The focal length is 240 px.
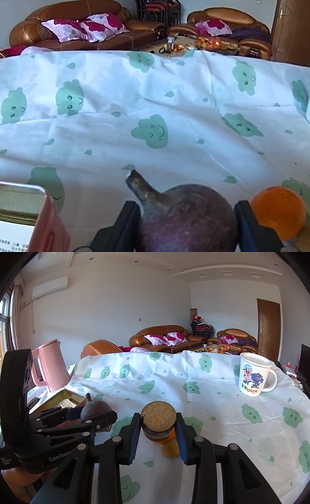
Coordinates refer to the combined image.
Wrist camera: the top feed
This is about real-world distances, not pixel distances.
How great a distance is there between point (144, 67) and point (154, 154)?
0.520 feet

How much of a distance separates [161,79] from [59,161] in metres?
0.196

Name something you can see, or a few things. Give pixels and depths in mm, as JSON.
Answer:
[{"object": "small tan fruit", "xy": [309, 238], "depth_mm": 140}, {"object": "stem", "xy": [144, 189], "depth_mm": 100}]

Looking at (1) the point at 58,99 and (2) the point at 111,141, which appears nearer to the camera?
(2) the point at 111,141

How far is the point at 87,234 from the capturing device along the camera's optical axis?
166 millimetres

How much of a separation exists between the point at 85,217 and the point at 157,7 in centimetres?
413.9

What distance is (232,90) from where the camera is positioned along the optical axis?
1.238 ft

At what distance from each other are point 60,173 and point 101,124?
0.100m

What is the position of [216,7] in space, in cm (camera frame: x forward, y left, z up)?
(387.0, -103.5, 217.0)

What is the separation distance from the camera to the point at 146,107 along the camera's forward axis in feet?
1.107

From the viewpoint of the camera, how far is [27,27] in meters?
2.119

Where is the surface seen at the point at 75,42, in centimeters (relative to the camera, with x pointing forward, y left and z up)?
(216.6, 78.9, 81.9)

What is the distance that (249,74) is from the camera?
0.386 meters

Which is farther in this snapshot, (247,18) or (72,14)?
(247,18)

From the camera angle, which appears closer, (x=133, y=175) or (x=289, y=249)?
(x=289, y=249)

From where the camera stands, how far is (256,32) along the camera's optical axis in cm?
319.9

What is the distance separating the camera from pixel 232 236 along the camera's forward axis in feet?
0.289

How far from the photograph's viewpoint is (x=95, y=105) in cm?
33.5
